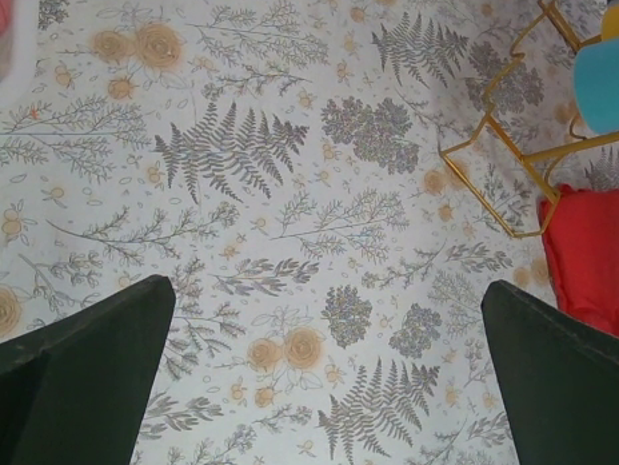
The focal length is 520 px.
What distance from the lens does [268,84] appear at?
528mm

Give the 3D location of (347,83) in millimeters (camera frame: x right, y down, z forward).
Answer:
(43, -165, 572)

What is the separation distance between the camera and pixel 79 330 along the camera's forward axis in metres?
0.102

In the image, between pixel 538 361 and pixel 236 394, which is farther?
pixel 236 394

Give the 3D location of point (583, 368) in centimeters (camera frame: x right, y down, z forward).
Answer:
(4.8, 2.4, 8.8)

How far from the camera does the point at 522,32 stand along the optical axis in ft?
2.373

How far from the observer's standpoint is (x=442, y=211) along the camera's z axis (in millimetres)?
609

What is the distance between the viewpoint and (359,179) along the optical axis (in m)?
0.562

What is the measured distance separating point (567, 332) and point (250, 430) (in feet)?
1.372

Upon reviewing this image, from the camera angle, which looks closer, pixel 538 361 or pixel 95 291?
pixel 538 361

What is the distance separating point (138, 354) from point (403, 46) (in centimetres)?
57.3

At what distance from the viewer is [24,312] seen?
1.335ft

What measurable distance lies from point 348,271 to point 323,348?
0.269 feet

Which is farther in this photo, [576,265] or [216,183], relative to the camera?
[576,265]

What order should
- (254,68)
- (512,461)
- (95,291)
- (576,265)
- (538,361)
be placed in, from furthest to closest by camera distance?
(576,265), (512,461), (254,68), (95,291), (538,361)

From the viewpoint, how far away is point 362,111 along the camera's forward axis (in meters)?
0.576

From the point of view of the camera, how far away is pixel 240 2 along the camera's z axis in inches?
20.68

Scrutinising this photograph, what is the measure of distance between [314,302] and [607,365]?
440mm

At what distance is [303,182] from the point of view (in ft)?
1.741

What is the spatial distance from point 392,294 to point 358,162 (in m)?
0.149

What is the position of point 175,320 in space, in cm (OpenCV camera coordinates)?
(-11.6, 7.6, 45.6)

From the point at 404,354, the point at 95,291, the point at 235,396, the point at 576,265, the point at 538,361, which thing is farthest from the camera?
the point at 576,265
